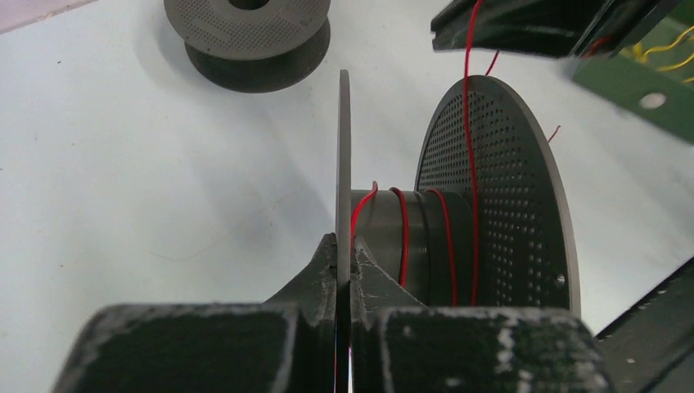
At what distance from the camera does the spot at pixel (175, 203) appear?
40.0 cm or so.
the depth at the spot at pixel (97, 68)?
Close to 45.3 cm.
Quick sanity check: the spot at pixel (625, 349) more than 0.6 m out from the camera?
no
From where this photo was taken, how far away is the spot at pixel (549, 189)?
It's about 11.0 cm away.
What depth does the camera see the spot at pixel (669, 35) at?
It's 52.2 cm away.
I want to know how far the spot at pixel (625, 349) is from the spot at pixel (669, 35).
Close to 46.7 cm.
